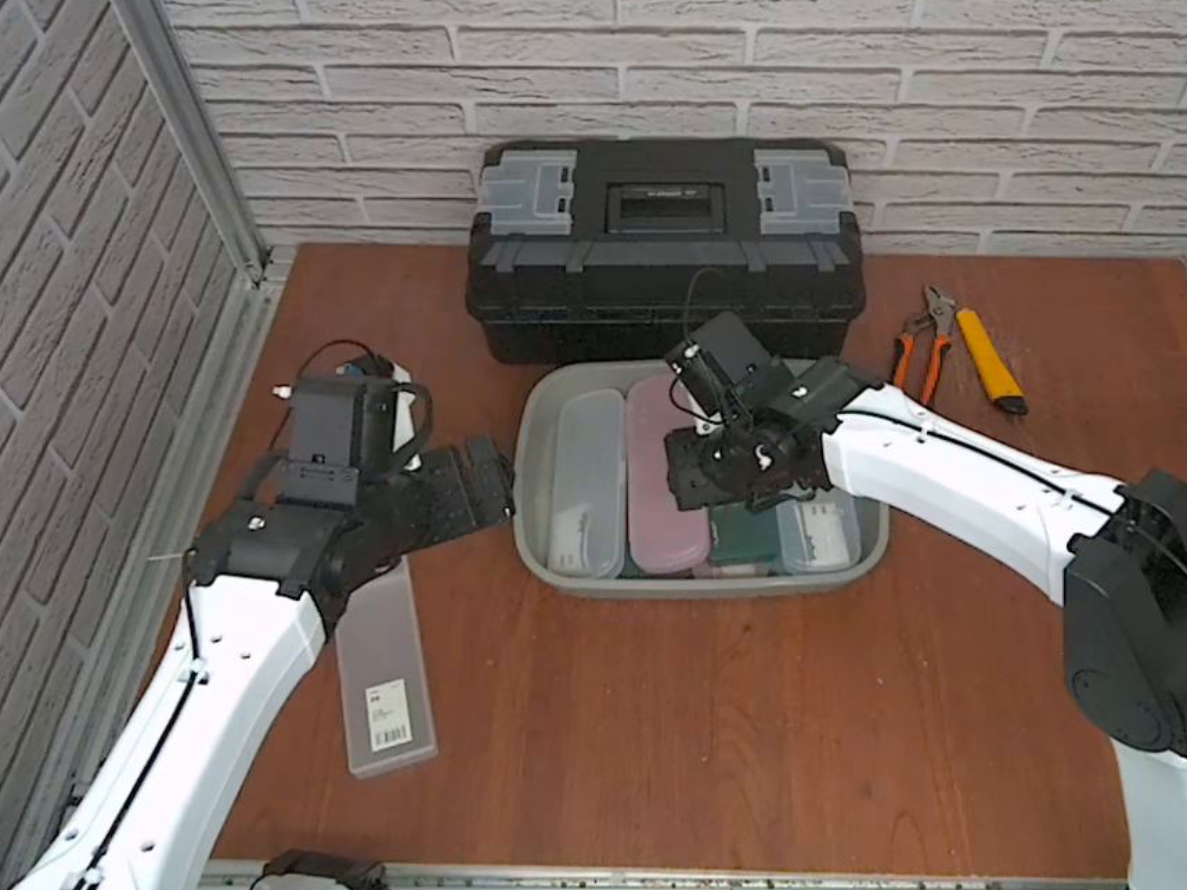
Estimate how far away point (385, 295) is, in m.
1.225
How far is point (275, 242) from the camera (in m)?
1.259
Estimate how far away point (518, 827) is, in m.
0.834
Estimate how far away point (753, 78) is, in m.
1.083
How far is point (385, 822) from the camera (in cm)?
82.8
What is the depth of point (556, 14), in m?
1.025
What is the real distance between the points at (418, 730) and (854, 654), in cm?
39.2
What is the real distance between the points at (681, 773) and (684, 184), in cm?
57.3
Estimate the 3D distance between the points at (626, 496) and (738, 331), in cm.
30.2
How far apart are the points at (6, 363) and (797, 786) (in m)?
0.741
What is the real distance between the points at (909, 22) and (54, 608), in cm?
98.4
